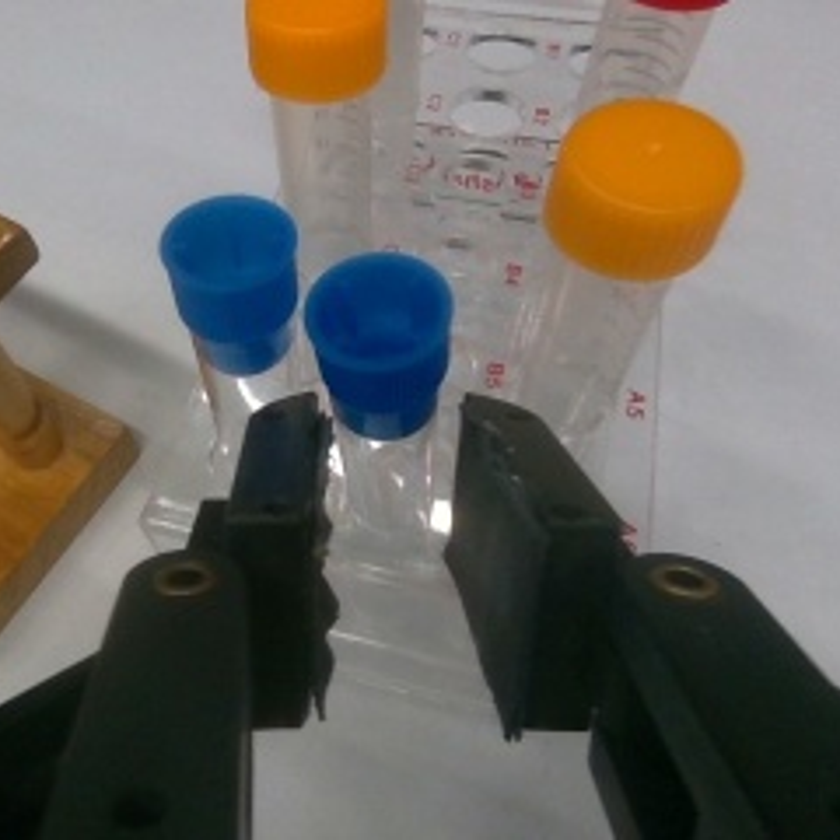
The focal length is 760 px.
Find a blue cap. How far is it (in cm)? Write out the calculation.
Position in the image: (379, 306)
Edges: (378, 253), (378, 439)
Apparent size = 439 - 253 = 186 px
Actual size ~ 1.8 cm
Depth = focal length * actual size / apparent size = 760 * 1.8 / 186 = 7.4 cm
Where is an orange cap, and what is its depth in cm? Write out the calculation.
Position in the image: (645, 176)
Edges: (606, 275), (674, 106)
Apparent size = sqrt((674 - 606)**2 + (275 - 106)**2) = 182 px
Actual size ~ 2.1 cm
Depth = focal length * actual size / apparent size = 760 * 2.1 / 182 = 8.8 cm
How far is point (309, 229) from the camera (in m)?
0.141
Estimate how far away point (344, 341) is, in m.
0.071
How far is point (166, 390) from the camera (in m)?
0.221
